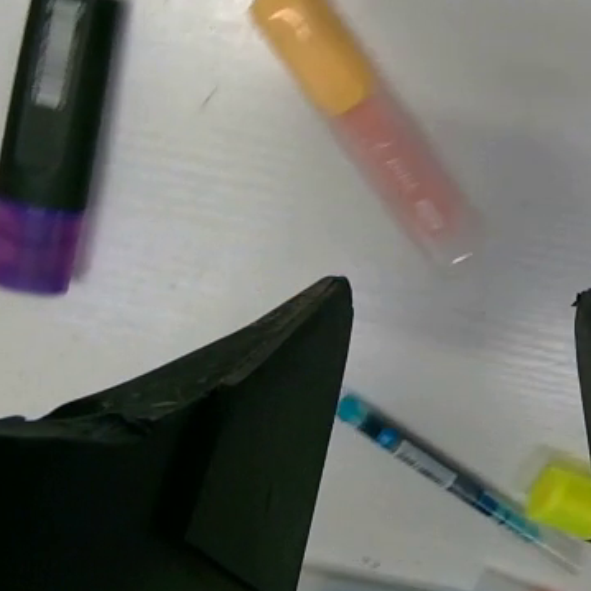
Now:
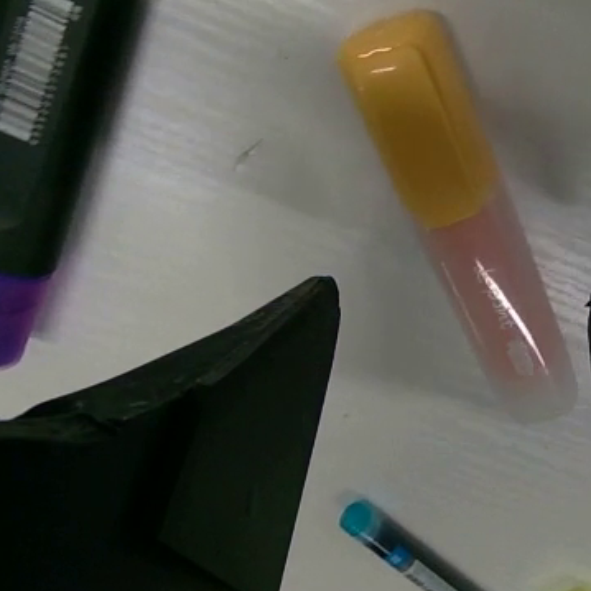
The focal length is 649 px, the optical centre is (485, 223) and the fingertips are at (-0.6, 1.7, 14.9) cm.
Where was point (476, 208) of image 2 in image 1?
[360, 92]
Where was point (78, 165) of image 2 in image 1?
[92, 124]
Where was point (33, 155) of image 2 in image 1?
[62, 118]
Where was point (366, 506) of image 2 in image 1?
[353, 398]
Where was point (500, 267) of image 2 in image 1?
[393, 142]
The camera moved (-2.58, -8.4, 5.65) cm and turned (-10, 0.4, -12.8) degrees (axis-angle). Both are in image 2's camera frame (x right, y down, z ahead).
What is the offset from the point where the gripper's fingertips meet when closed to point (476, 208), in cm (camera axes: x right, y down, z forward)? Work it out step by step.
Match in image 1: (360, 92)
Lens distortion: small
With the camera's turn undone = (360, 92) rotated by (10, -0.4, 12.8) degrees = (395, -58)
Disparity in y = -58 − 208 = -266 px
Pixels from centre = -58 − 223 = -281 px
Depth = (focal length × move down − pixels from centre × move ahead) / disparity = (649 × (-8.4) − (-281) × 5.65) / (-266) = (-5451.6 − (-1587.65)) / (-266) = -3863.95 / (-266) = 14.5 cm
Right of the camera = (x − centre x) × depth / focal length = (476 − 485) × 14.5 / 649 = -0.2 cm
Down from the camera = (y − centre y) × depth / focal length = (208 − 223) × 14.5 / 649 = -0.3 cm
From the fingertips = (right, down, depth) − fingertips = (-0.2, -0.3, 14.5) − (-0.6, 1.7, 14.9) = (0.4, -2.0, -0.4) cm
Between the fingers? maybe
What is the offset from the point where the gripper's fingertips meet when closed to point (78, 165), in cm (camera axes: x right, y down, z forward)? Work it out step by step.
Match in image 1: (92, 124)
Lens distortion: small
With the camera's turn undone = (92, 124) rotated by (10, -0.4, 12.8) degrees = (110, -89)
Disparity in y = -89 − 165 = -254 px
Pixels from centre = -89 − 223 = -312 px
Depth = (focal length × move down − pixels from centre × move ahead) / disparity = (649 × (-8.4) − (-312) × 5.65) / (-254) = (-5451.6 − (-1762.8)) / (-254) = -3688.8 / (-254) = 14.5 cm
Right of the camera = (x − centre x) × depth / focal length = (78 − 485) × 14.5 / 649 = -9.1 cm
Down from the camera = (y − centre y) × depth / focal length = (165 − 223) × 14.5 / 649 = -1.3 cm
From the fingertips = (right, down, depth) − fingertips = (-9.1, -1.3, 14.5) − (-0.6, 1.7, 14.9) = (-8.5, -3.0, -0.4) cm
Between the fingers? no
